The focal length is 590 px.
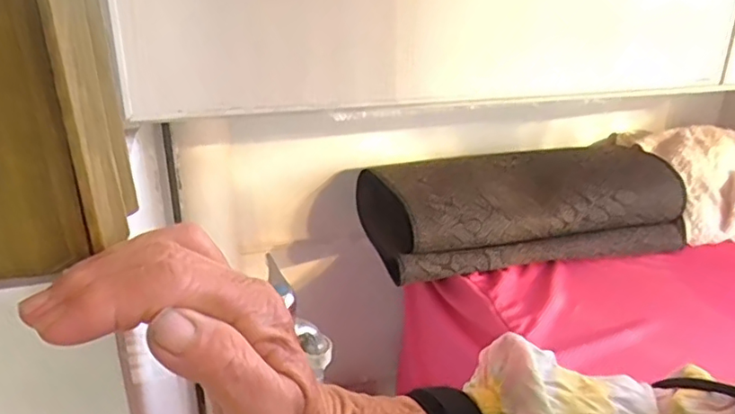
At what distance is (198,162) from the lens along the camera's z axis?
0.76 metres

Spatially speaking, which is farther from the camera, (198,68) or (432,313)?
(432,313)

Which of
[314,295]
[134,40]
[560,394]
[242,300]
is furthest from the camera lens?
[314,295]

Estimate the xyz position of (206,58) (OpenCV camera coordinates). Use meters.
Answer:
(-0.107, -0.098, 0.388)

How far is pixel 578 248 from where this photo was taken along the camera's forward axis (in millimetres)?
763

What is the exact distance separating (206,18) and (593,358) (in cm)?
49.6

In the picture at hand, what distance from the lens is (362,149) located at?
2.910ft

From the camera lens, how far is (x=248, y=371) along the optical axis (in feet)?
0.66

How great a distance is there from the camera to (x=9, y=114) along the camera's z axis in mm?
199

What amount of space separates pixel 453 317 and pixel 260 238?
0.34 metres

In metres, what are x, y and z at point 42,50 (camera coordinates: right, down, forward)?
(-0.108, -0.052, 0.194)

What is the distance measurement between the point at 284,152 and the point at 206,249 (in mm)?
641

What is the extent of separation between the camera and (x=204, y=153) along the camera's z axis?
2.476 ft

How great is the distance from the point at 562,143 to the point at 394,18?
0.78m

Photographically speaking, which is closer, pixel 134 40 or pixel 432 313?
pixel 134 40

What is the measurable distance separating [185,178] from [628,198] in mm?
587

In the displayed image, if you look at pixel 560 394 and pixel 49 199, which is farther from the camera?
pixel 560 394

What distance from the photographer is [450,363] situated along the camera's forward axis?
71.1 centimetres

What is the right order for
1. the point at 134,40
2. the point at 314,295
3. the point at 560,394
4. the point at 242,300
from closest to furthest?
the point at 242,300 → the point at 560,394 → the point at 134,40 → the point at 314,295

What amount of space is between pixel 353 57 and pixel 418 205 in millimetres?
345

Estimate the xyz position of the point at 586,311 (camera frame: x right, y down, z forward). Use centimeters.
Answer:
(24.7, 11.8, 66.2)

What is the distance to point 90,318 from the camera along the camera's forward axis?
184 mm

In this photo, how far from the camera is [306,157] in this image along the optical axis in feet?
2.88
